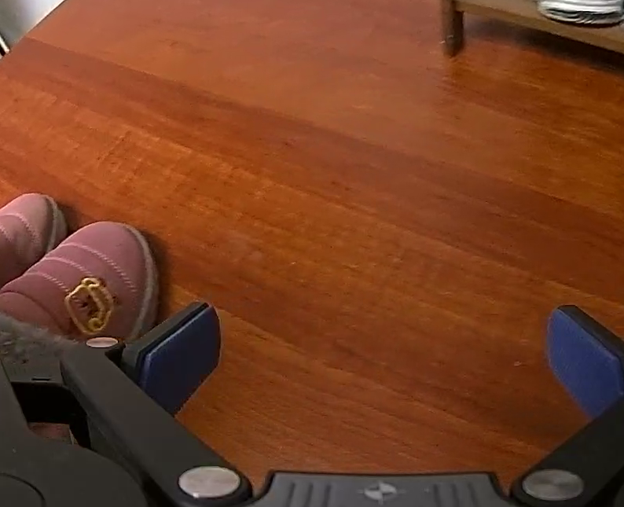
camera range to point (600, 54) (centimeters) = 42.4
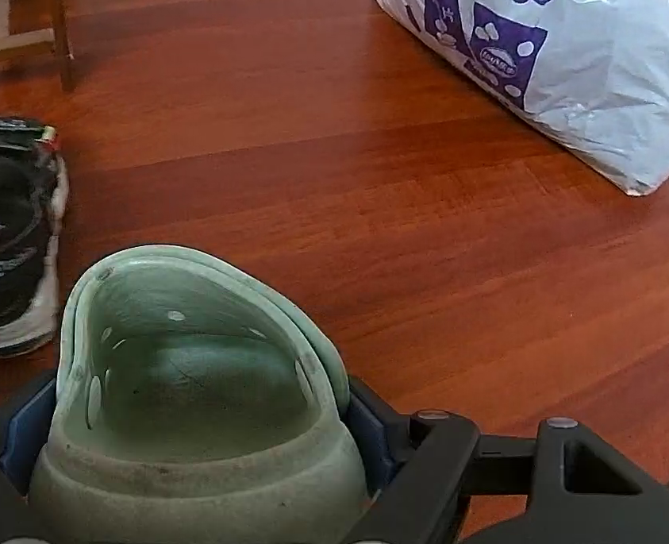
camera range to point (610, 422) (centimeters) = 37.3
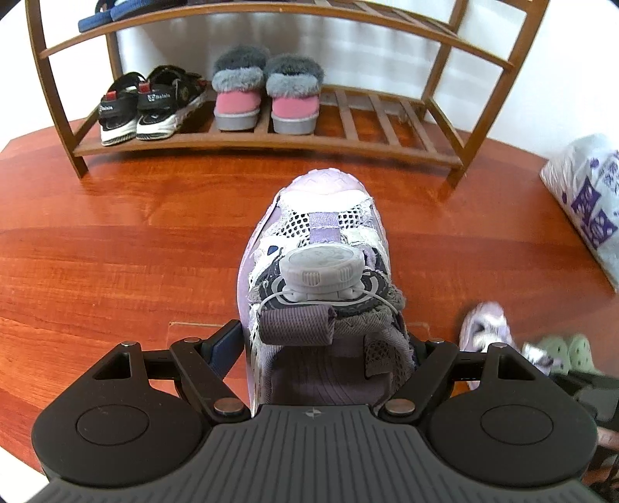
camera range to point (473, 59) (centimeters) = 43.6
